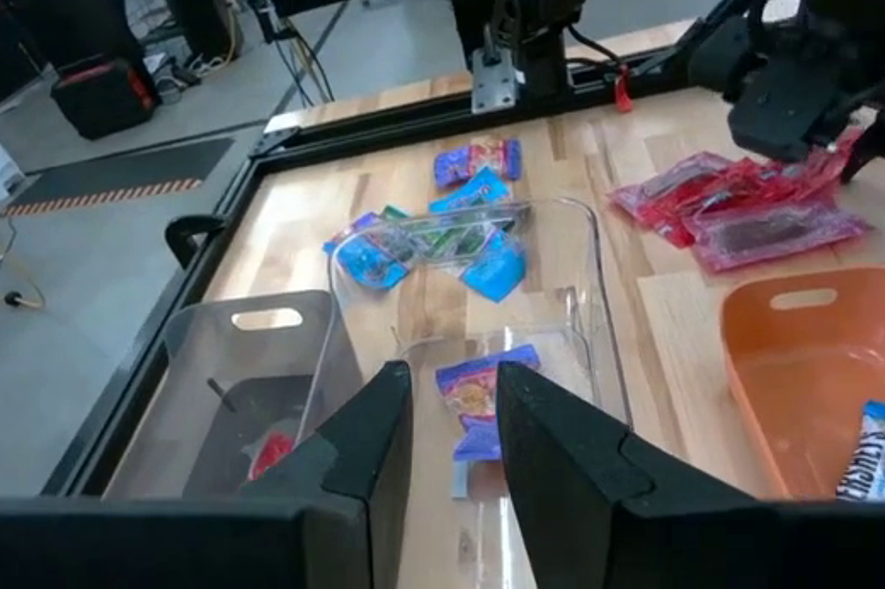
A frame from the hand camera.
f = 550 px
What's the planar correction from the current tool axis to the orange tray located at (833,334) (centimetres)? 24.1 centimetres to the right, 8.0 centimetres down
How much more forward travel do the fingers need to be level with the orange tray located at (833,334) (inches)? 7.7 inches
